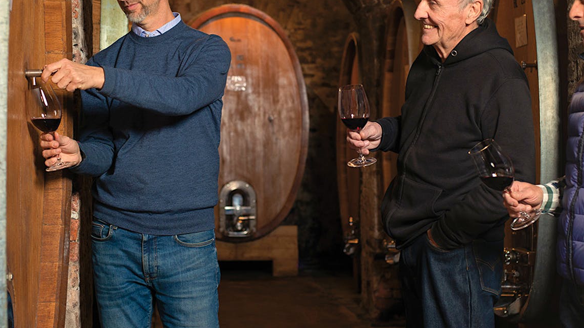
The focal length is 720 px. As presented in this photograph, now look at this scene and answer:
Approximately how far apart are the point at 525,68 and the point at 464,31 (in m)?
0.72

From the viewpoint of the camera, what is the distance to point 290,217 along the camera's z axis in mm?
8266

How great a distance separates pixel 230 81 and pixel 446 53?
3789 millimetres

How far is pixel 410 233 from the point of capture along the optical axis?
81.3 inches

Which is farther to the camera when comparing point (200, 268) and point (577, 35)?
point (577, 35)

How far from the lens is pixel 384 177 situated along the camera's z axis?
15.2 ft

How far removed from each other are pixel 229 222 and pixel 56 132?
12.9 feet

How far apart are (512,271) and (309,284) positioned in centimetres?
407

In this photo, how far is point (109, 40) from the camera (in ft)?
9.46

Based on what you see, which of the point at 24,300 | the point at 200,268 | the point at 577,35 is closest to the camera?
the point at 24,300

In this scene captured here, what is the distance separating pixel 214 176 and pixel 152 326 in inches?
111

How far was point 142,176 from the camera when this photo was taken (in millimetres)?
1939

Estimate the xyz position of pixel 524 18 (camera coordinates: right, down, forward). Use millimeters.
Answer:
(872, -546, 2699)

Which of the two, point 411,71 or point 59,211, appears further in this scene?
point 411,71

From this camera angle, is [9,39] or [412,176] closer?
[9,39]

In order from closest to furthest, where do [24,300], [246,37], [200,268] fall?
[24,300] < [200,268] < [246,37]

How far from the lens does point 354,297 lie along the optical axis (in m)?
6.20

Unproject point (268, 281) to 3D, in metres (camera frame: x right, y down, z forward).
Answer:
(-0.23, 1.10, 6.72)

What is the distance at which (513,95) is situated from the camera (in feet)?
6.37

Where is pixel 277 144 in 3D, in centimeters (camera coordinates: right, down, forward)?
(-12, -16, 575)

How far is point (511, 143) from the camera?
1915 millimetres

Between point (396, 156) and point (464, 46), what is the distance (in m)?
2.75

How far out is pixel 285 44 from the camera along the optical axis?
5749 mm
